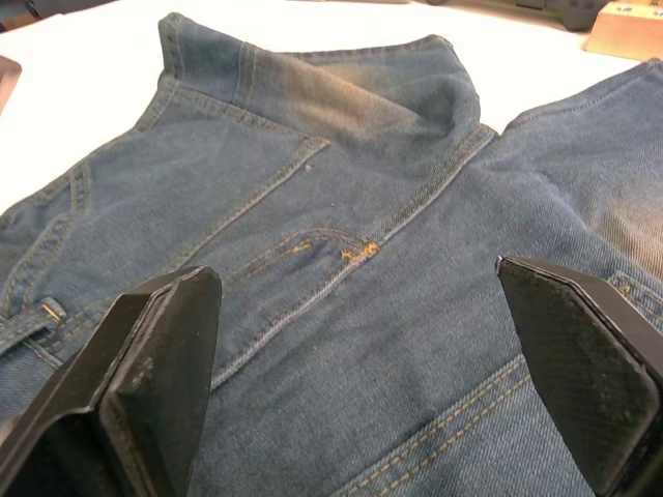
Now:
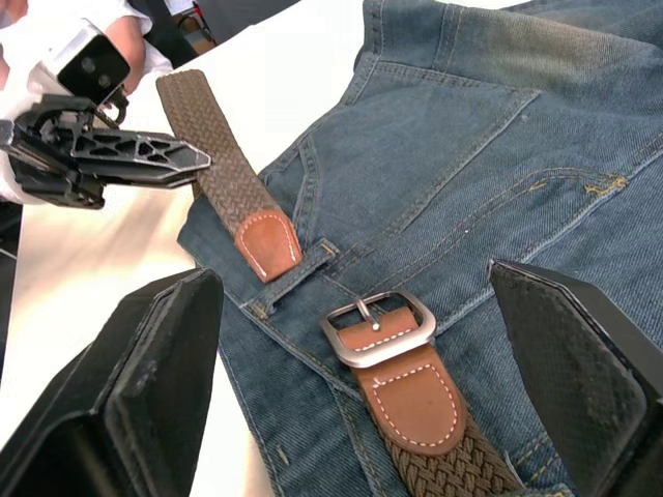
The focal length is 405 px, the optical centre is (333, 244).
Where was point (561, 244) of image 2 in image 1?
[309, 315]
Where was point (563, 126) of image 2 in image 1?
[339, 182]
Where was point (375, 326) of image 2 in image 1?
hidden
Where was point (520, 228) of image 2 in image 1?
[271, 296]
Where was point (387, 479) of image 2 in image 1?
out of view
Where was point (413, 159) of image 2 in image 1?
[191, 205]
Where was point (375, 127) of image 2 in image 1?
[161, 162]
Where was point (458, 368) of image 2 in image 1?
hidden
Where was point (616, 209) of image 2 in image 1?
[364, 277]
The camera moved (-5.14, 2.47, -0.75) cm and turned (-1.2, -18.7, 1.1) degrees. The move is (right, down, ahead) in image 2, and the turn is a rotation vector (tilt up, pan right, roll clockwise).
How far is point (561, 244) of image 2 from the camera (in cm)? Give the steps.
Same point in image 1: (309, 315)
Lens distortion: small
Corrected for the turn = (309, 315) rotated by (1.2, 18.7, -1.1) degrees = (445, 308)
Parallax in x = 445 − 561 = -116 px
Pixels from centre = 445 − 333 = 112 px
Depth = (focal length × move right − pixels from centre × move ahead) / parallax = (405 × (-5.14) − 112 × (-0.75)) / (-116) = (-2081.7 − (-84)) / (-116) = -1997.7 / (-116) = 17.2 cm
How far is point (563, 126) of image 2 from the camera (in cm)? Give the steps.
Same point in image 1: (339, 182)
Lens distortion: small
Corrected for the turn = (339, 182) rotated by (1.2, 18.7, -1.1) degrees = (476, 168)
Parallax in x = 476 − 563 = -87 px
Pixels from centre = 476 − 333 = 143 px
Depth = (focal length × move right − pixels from centre × move ahead) / parallax = (405 × (-5.14) − 143 × (-0.75)) / (-87) = (-2081.7 − (-107.25)) / (-87) = -1974.45 / (-87) = 22.7 cm
